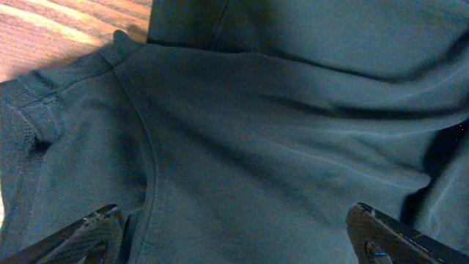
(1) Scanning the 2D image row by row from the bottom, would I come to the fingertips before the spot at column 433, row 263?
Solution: no
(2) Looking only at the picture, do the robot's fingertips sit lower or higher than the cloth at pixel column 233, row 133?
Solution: lower
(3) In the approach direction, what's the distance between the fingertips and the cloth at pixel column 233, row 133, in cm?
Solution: 10.3 cm
